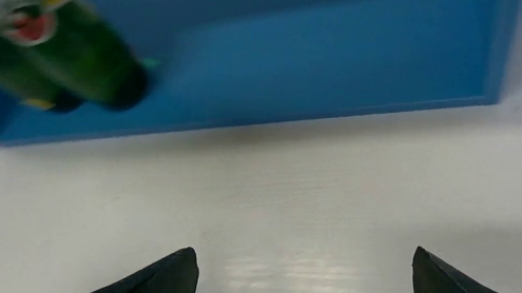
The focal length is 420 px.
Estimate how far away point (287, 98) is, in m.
0.359
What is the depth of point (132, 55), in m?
0.382
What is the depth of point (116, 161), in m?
0.398
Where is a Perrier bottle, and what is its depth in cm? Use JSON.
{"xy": [40, 16], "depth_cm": 30.1}
